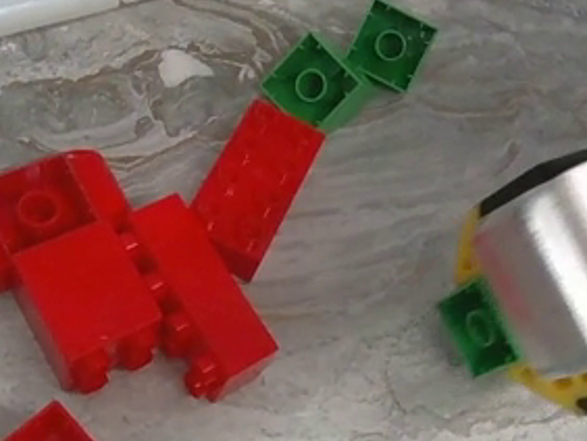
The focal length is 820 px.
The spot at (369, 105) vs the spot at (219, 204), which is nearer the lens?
spot at (219, 204)
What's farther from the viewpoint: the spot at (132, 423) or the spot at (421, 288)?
spot at (421, 288)
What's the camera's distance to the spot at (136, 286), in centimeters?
25.9
